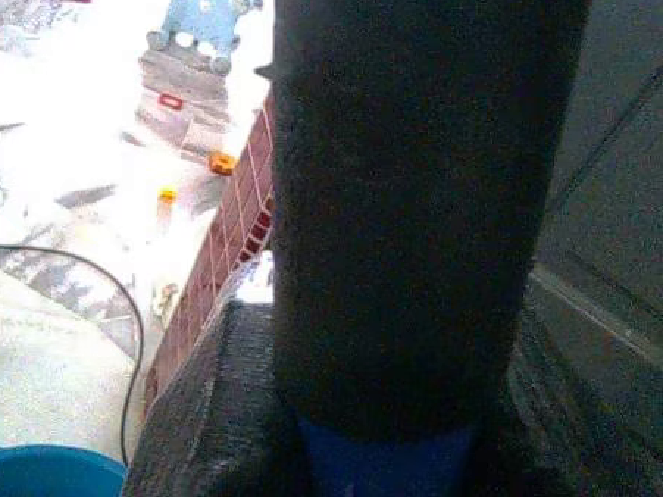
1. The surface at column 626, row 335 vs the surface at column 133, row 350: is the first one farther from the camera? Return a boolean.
False
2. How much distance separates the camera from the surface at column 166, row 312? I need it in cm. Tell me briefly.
Somewhere near 108.5 cm.
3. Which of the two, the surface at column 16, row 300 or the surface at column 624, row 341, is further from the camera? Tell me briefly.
The surface at column 16, row 300 is the farther one.
